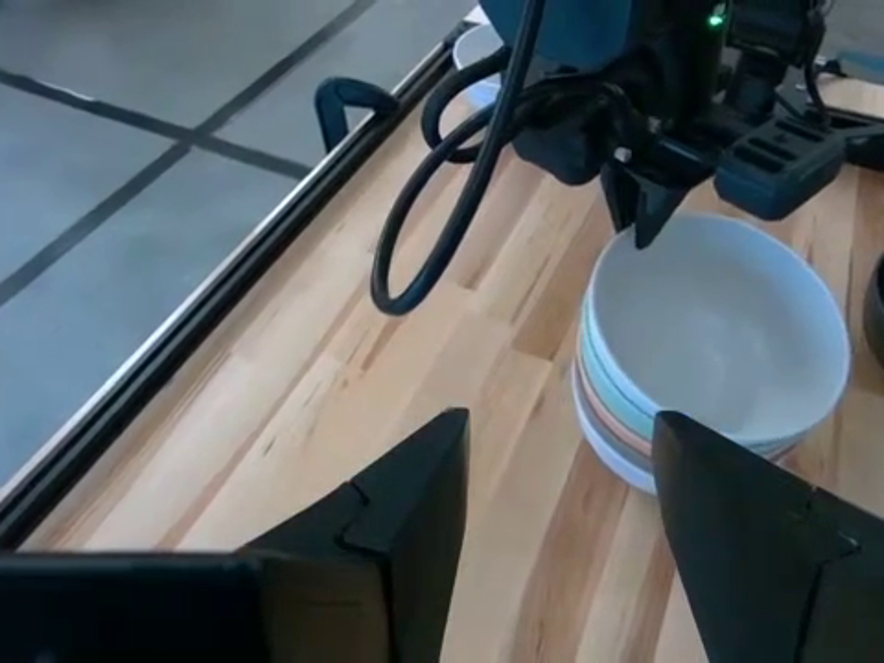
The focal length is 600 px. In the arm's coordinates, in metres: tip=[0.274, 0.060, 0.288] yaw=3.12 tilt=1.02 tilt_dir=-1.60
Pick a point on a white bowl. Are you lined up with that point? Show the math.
White bowl: at (717, 325)
Where the gripper would land if it went straight down: below the image
Offset right in the image ~ 0.121 m
Offset up in the image ~ 0.193 m
Image right, in the arm's axes = (cos(yaw), sin(yaw)) = (cos(3.12), sin(3.12)) = (-1.000, 0.022)
Image up, in the arm's axes = (-sin(yaw), cos(yaw)) = (-0.022, -1.000)
Move = offset right * image right + offset up * image up = 0.121 * (-1.000, 0.022) + 0.193 * (-0.022, -1.000) = (-0.125, -0.190) m
Target = tip + move = (0.274, 0.060) + (-0.125, -0.190) = (0.149, -0.130) m
Distance to move = sqrt((-0.125)**2 + (-0.190)**2) = 0.227 m
Lined up (within 0.02 m)? 0.227 >= 0.02, so no
